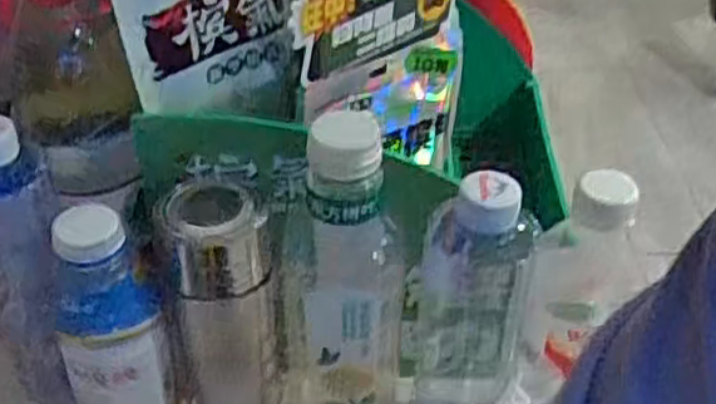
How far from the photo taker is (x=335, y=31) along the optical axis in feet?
1.63

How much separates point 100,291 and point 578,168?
235.0 cm

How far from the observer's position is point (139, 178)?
54.1 centimetres

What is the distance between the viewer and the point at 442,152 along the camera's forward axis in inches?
23.44

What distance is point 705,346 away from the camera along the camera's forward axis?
255mm

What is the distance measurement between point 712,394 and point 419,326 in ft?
1.17

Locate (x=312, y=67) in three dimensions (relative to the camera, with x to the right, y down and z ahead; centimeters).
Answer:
(-2.6, -7.8, 50.4)

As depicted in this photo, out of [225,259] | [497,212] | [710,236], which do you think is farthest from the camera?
[225,259]

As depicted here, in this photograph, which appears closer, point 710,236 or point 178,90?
point 710,236

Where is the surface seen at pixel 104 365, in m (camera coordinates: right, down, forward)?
(-0.155, 0.100, 0.519)

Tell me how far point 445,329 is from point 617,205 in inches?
7.32

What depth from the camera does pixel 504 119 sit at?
84.3 cm

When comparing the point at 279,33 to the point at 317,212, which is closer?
the point at 317,212

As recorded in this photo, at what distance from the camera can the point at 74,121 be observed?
0.56 metres

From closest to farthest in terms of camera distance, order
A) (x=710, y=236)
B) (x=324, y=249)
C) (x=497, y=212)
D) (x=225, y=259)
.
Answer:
(x=710, y=236), (x=497, y=212), (x=225, y=259), (x=324, y=249)

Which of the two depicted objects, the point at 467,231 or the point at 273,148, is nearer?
the point at 467,231

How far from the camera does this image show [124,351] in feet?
1.70

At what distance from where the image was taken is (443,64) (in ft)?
1.85

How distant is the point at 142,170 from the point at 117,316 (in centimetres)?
9.4

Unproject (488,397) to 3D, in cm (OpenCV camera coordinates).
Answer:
(9.2, 13.9, 62.7)

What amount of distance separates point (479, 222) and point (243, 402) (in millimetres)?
227

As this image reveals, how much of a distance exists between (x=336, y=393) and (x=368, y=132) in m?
0.18

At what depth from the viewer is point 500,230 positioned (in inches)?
18.25
